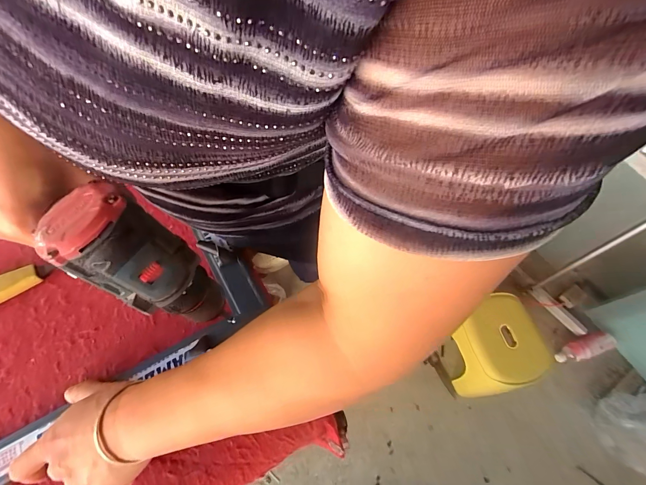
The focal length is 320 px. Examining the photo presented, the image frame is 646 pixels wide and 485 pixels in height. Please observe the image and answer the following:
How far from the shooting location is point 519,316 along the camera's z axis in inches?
37.47

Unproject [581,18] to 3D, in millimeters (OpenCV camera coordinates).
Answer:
(54, -46, 66)

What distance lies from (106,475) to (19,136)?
0.866 ft

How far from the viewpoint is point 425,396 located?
3.540 feet

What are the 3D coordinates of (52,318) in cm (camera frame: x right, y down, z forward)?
(-31.1, 8.7, 36.3)

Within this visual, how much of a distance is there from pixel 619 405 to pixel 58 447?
4.993 feet

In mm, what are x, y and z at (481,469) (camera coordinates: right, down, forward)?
(509, 731, 1017)

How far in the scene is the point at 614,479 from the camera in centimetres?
99.9

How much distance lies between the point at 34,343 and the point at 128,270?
0.899 feet

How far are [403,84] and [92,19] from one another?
4.00 inches

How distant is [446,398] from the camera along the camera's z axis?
3.544ft

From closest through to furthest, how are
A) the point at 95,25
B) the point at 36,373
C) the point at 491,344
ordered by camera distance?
1. the point at 95,25
2. the point at 36,373
3. the point at 491,344

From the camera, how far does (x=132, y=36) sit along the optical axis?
10.0 centimetres

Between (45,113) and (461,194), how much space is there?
0.165 meters

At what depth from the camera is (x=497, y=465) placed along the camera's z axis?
101.8 cm

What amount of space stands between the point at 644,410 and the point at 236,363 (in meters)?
1.469

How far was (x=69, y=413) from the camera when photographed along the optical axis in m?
0.269

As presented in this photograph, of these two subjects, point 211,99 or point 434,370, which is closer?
point 211,99

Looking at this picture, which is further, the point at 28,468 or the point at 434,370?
the point at 434,370

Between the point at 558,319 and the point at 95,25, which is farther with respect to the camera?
the point at 558,319

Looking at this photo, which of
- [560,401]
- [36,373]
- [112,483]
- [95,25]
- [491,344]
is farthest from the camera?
[560,401]

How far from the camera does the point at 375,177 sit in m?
0.115

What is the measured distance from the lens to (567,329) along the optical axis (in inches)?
45.42
